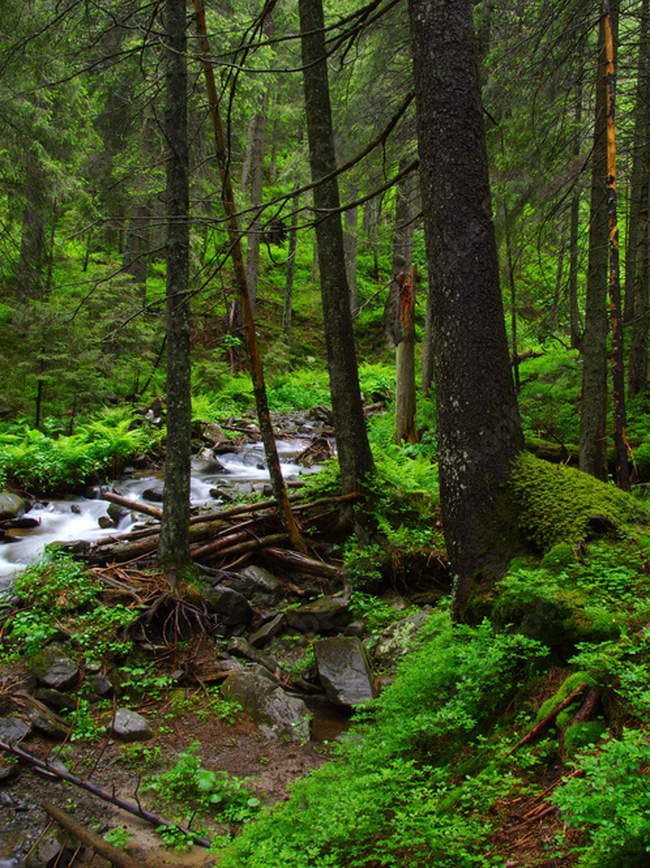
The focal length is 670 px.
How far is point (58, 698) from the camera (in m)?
6.199
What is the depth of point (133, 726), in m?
5.965
